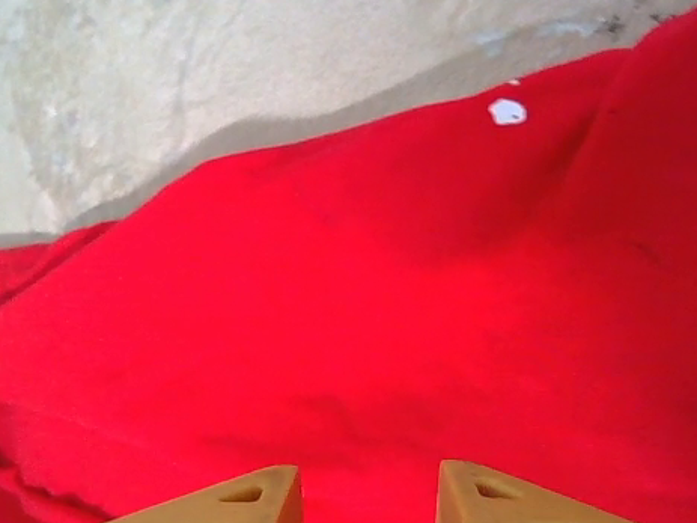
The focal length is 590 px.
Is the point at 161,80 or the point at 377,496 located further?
the point at 161,80

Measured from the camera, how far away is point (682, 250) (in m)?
0.10

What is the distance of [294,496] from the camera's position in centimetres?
8.7

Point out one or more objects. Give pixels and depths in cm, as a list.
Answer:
- small pale tag (506,110): 10.9 cm

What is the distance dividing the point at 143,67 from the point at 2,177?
0.12 m

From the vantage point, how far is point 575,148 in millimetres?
103

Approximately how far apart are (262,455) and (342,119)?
0.10 metres

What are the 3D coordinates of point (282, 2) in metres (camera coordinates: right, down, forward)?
(-0.017, -0.067, 0.155)

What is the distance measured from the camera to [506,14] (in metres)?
0.12

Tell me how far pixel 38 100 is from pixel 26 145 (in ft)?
0.08

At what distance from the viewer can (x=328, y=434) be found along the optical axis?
0.514 ft

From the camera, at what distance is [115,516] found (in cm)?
25.7

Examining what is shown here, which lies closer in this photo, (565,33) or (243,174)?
(565,33)

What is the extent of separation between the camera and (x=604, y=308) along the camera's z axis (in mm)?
109

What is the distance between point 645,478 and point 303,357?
0.282 feet

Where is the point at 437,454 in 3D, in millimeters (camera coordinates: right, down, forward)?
(21, 45, 137)

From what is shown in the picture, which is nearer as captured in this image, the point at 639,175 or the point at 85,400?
the point at 639,175

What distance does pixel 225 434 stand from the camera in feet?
0.59
